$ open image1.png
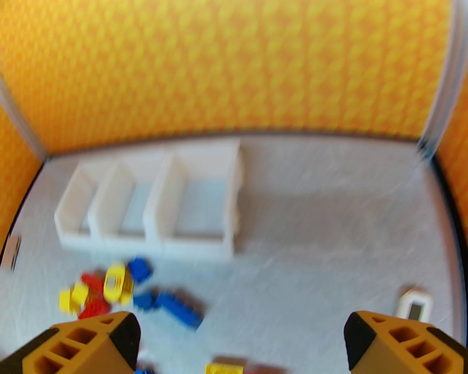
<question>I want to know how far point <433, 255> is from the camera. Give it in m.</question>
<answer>about 0.293 m</answer>
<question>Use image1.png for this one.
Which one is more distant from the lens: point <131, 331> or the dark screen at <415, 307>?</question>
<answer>the dark screen at <415, 307></answer>
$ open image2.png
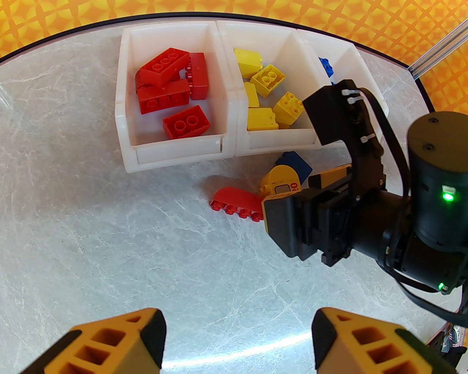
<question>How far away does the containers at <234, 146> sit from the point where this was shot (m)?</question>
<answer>about 0.263 m</answer>
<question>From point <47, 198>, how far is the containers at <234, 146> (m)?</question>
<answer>about 0.240 m</answer>
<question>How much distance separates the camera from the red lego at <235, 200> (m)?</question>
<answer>about 0.258 m</answer>
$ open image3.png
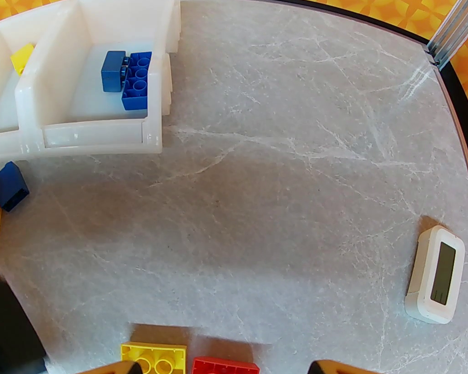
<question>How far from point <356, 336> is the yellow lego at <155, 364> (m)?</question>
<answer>about 0.165 m</answer>
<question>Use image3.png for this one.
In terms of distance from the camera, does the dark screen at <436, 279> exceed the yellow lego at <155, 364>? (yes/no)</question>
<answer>yes</answer>
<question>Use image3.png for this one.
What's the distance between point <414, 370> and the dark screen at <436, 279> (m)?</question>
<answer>about 0.092 m</answer>
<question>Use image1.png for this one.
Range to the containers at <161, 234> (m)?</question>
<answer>about 0.356 m</answer>
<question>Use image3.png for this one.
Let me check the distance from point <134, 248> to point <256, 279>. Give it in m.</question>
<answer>about 0.101 m</answer>
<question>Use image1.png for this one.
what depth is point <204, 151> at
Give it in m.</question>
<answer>about 0.400 m</answer>
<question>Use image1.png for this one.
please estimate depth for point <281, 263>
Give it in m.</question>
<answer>about 0.342 m</answer>
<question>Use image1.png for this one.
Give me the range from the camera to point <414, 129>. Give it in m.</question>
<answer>about 0.431 m</answer>
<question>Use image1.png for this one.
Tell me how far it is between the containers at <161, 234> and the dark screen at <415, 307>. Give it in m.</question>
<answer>about 0.388 m</answer>
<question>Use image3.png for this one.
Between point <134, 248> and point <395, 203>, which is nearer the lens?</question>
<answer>point <134, 248></answer>
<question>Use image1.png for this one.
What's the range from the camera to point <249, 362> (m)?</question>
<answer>about 0.266 m</answer>
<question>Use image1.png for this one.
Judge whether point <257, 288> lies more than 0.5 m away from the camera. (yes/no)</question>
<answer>no</answer>
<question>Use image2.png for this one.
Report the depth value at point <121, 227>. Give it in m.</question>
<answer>about 0.254 m</answer>
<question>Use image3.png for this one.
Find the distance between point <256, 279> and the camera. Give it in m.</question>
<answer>about 0.233 m</answer>
